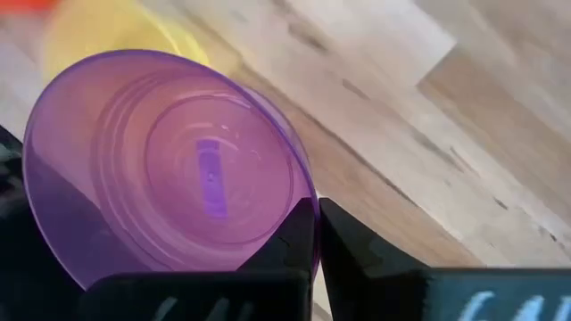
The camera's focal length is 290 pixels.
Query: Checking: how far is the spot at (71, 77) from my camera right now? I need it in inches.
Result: Roughly 4.3 in from the viewpoint.
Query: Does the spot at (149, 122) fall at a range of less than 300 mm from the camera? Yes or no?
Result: Yes.
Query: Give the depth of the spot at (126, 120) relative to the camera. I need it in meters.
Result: Maybe 0.125 m.
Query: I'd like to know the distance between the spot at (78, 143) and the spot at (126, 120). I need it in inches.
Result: About 0.9 in, straight-line.
